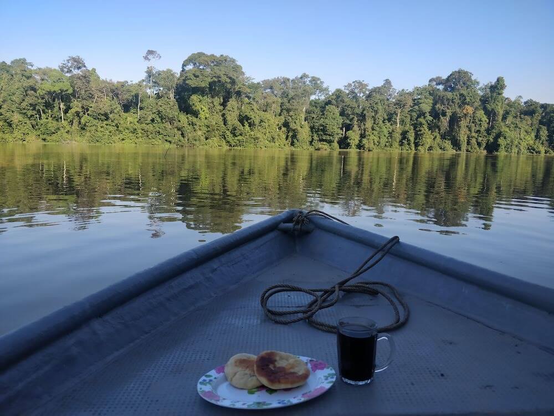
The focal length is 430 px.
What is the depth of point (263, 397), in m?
1.085
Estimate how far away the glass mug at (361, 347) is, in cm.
116.7
